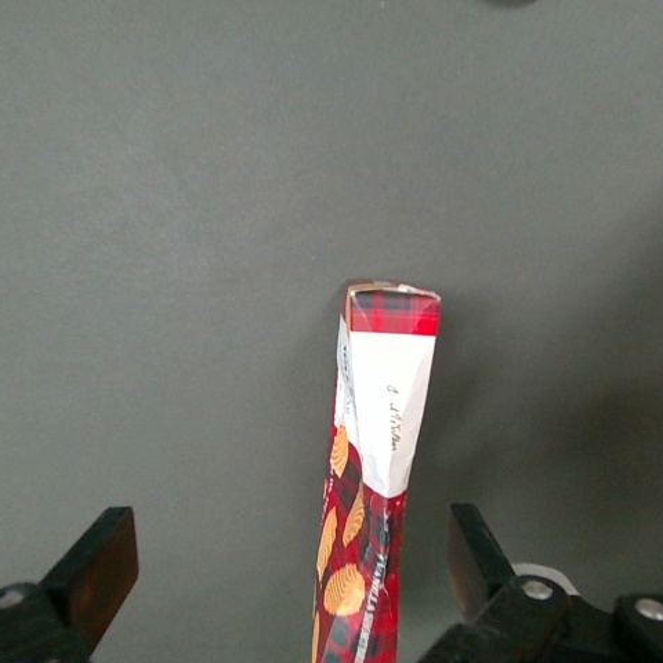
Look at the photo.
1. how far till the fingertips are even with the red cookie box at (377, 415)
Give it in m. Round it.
0.07
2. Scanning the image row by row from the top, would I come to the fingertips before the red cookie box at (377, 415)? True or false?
false
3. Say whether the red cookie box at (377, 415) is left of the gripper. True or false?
false
